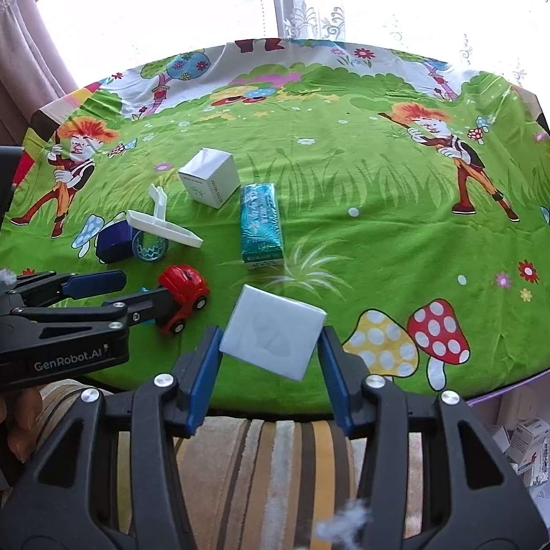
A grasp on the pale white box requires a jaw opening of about 4 centimetres.
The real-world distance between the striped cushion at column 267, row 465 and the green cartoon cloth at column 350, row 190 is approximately 24 centimetres.
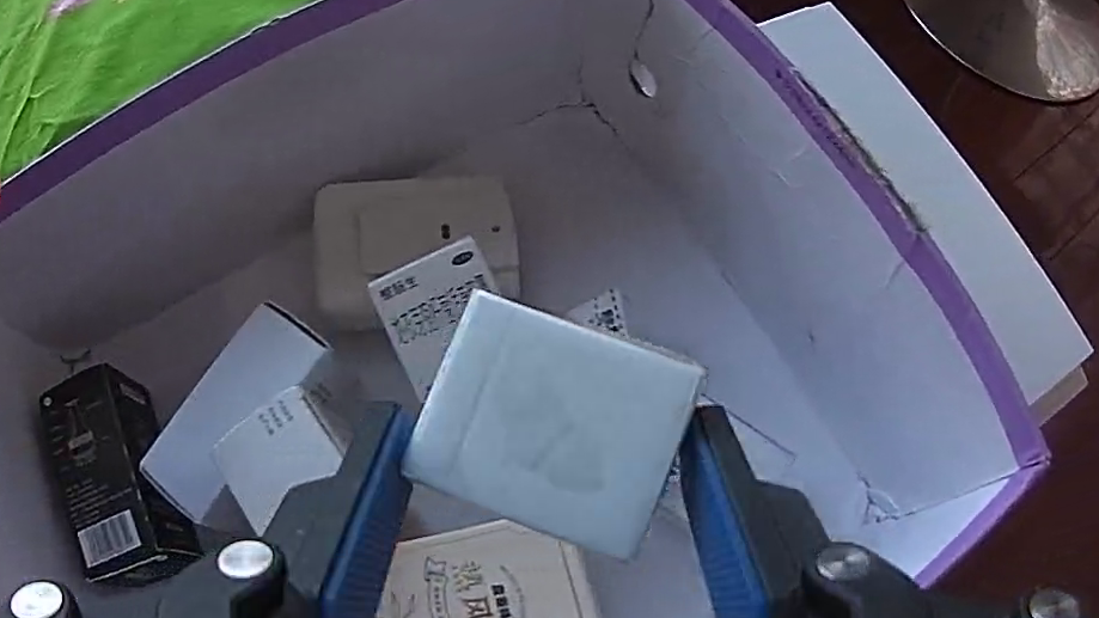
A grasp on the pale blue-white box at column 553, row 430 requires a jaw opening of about 4 centimetres.
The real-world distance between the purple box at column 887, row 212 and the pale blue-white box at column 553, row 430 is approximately 13 centimetres.
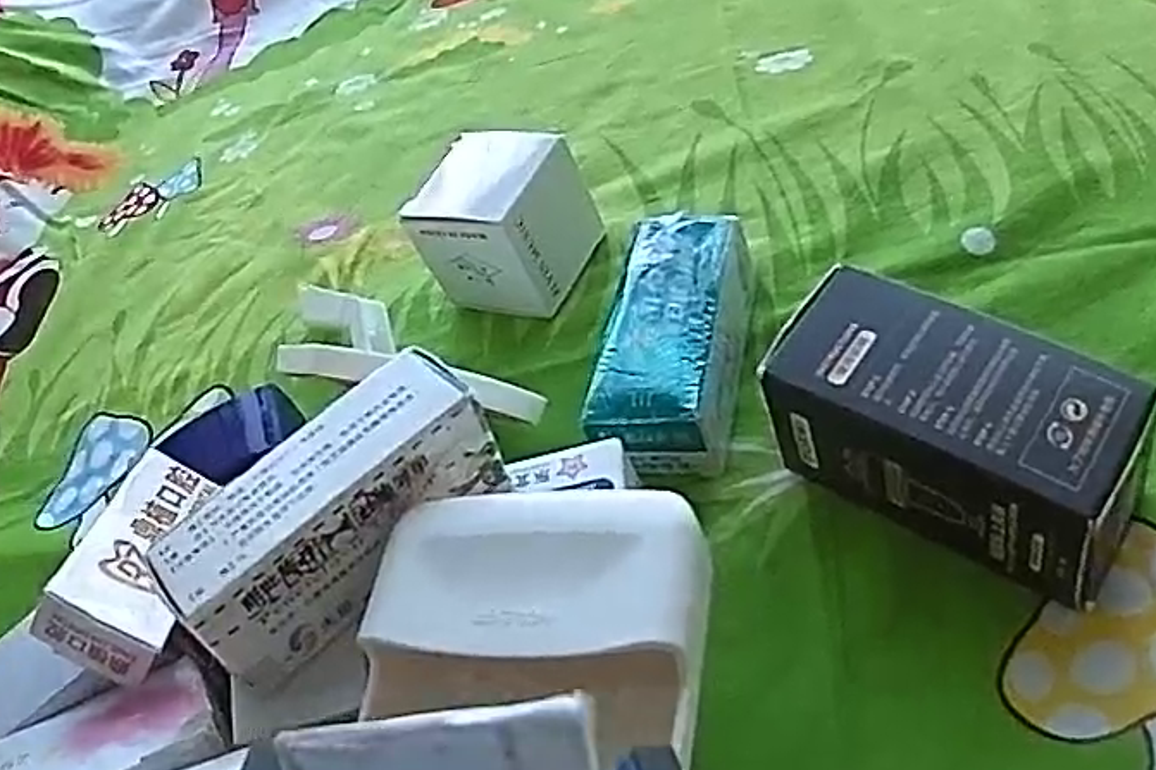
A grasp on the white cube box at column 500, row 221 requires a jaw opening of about 6 centimetres.
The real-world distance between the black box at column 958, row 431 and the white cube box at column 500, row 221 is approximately 14 centimetres.
